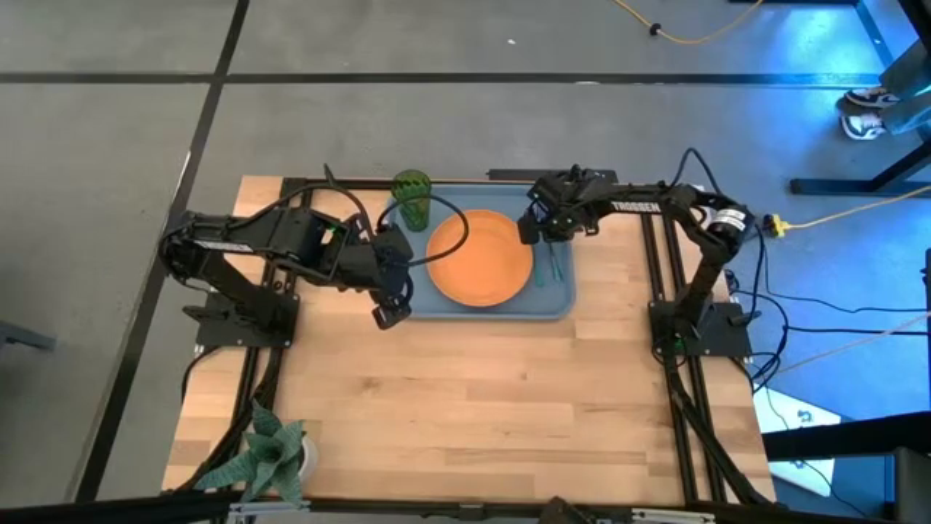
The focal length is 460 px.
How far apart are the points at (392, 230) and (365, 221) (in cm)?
7.0
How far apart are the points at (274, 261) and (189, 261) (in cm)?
19.9
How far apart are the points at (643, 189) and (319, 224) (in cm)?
54.3
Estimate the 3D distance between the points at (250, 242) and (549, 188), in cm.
58.8
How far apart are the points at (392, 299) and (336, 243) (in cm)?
13.9
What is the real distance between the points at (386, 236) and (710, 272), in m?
0.56
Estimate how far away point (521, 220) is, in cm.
103.7
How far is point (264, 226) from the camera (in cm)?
55.9
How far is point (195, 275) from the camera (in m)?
0.70
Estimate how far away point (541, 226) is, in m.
1.04
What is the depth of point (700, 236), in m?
0.72
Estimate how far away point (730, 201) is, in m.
0.73
